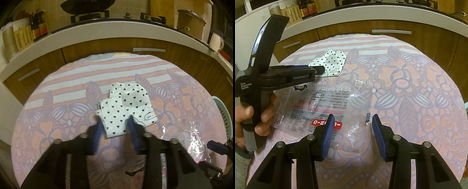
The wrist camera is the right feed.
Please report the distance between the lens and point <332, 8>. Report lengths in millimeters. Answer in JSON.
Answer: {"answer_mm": 707}
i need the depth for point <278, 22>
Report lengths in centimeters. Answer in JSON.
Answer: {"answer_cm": 8.9}
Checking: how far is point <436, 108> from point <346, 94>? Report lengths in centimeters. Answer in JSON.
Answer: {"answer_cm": 14.9}
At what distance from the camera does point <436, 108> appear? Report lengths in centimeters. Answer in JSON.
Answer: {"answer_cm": 12.4}
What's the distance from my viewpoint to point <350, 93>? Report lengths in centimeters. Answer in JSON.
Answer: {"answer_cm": 17.8}
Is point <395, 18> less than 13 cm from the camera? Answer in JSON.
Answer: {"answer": false}
